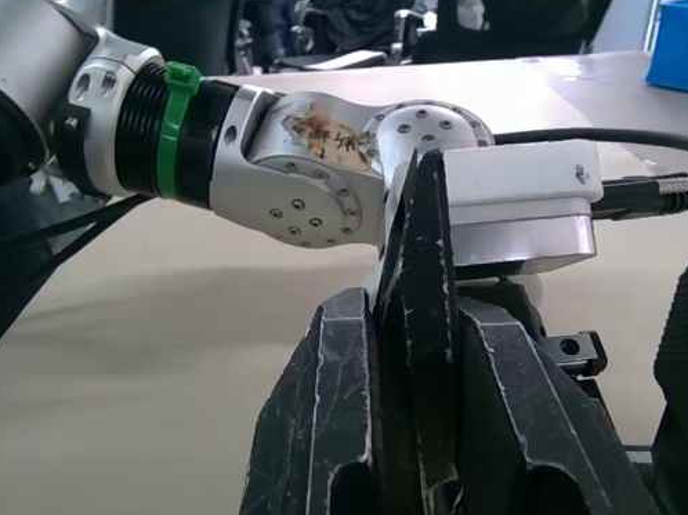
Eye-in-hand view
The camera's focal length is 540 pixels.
measured distance the point at 549,160 to the point at 361,206 (metres): 0.110
proximity winner the point at 387,72 vs the point at 549,160: point at 549,160
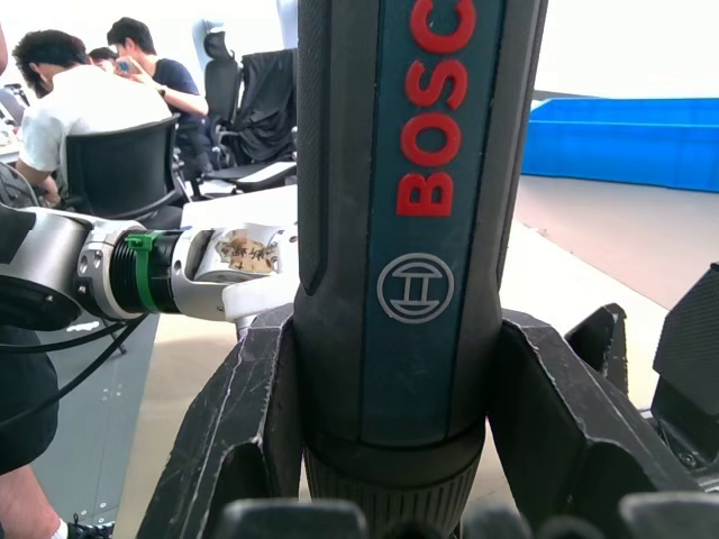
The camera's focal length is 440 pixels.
measured distance the point at 533,410 to the point at 151,409 (metres): 0.295
proximity winner the point at 53,245 vs the point at 462,370: point at 462,370
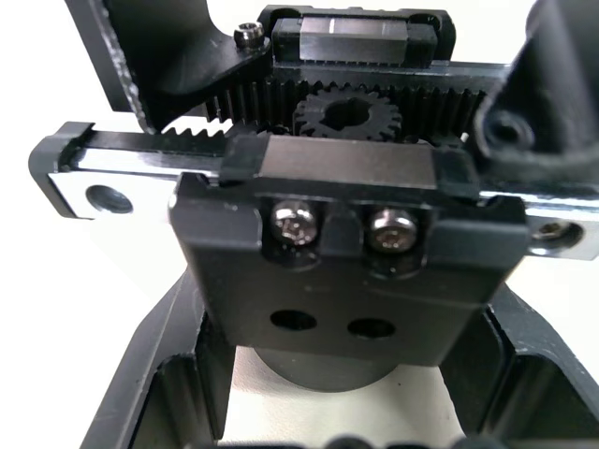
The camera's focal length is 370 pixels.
measured distance the point at 576,412 to the point at 442,365 (metres): 0.025
proximity winner the point at 442,365 vs the point at 576,412: point at 576,412
